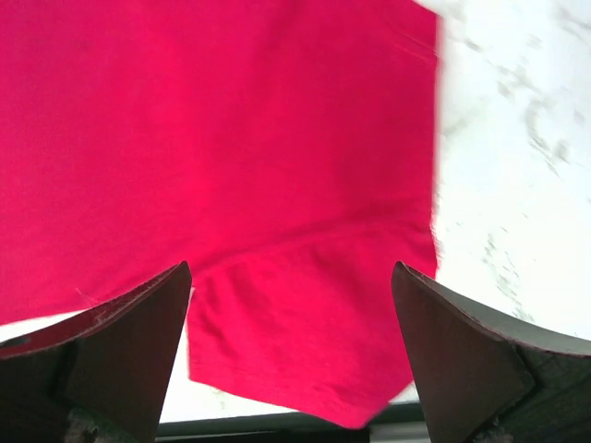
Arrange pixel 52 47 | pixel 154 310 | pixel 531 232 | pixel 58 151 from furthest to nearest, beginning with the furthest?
pixel 58 151
pixel 52 47
pixel 531 232
pixel 154 310

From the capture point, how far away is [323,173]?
259 millimetres

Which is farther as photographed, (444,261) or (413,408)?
(413,408)

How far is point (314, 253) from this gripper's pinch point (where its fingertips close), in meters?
0.127

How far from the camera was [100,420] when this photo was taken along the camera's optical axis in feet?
0.268

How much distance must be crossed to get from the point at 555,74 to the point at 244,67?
0.650 ft

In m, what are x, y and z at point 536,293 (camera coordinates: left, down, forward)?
(-0.169, 0.050, 0.249)

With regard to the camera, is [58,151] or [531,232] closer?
[531,232]

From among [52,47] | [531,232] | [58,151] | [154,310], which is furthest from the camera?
[58,151]

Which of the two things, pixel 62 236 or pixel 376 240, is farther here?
pixel 62 236

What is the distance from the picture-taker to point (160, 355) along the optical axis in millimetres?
116

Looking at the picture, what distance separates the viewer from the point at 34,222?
1.064ft

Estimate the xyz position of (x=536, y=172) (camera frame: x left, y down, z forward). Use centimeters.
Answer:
(-15.8, -3.3, 23.1)

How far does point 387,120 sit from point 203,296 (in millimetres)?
201

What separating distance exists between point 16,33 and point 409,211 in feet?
1.100

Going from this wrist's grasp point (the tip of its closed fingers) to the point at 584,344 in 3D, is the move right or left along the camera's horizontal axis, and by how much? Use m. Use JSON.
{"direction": "right", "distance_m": 0.059}

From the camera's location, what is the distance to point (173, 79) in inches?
10.47

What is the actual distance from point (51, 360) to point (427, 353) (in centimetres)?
9.9

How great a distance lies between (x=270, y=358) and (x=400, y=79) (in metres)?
0.237

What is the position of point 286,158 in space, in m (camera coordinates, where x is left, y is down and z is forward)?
(0.005, -0.046, 0.262)

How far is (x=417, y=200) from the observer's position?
0.819 feet

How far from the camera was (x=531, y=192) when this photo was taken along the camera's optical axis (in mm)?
235

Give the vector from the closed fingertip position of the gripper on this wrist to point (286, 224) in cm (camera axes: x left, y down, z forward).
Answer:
(0.3, -1.9, 12.5)

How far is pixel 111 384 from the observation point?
86 mm

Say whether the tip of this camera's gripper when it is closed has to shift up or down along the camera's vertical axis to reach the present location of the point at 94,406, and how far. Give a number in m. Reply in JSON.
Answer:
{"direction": "down", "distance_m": 0.020}

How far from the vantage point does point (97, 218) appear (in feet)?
1.014

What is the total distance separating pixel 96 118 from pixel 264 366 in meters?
0.247
